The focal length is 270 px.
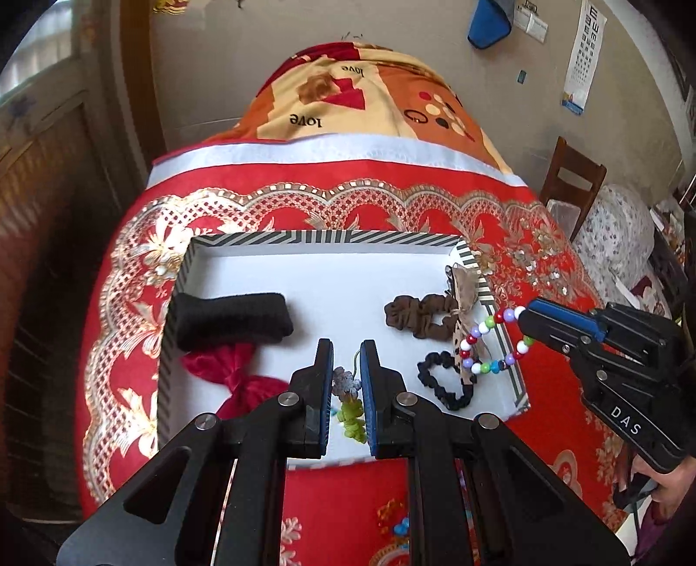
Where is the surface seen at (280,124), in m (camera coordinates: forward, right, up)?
(0.348, -0.098, 0.244)

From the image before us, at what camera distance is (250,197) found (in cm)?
31.7

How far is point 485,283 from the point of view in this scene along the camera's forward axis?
27.6 centimetres

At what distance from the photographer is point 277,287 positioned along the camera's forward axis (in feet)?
0.913

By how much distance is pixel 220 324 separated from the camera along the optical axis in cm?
20.7

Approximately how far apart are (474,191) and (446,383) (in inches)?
12.79

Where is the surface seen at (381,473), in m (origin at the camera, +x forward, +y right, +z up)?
(0.185, 0.031, -0.159)

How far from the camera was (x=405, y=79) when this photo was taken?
0.468 metres

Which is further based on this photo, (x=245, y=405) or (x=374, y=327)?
(x=374, y=327)

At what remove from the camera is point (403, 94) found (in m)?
0.457

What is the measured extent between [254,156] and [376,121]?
202mm

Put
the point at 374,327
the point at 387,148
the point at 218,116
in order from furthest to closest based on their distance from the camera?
the point at 218,116 → the point at 387,148 → the point at 374,327

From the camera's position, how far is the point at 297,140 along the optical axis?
0.355 meters

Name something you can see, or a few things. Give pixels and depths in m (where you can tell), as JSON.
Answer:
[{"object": "brown scrunchie", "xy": [418, 316], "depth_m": 0.253}, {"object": "black band", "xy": [231, 320]}, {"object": "red velvet bow", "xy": [244, 375], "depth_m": 0.203}, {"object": "multicoloured bead bracelet", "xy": [487, 344]}, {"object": "small black scrunchie", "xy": [444, 379], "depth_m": 0.241}, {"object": "tabletop", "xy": [435, 205], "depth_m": 0.375}]

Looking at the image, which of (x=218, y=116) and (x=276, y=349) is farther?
(x=218, y=116)

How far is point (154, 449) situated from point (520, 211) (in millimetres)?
651

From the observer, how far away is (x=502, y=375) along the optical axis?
238mm

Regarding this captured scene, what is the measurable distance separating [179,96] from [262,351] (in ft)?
2.151
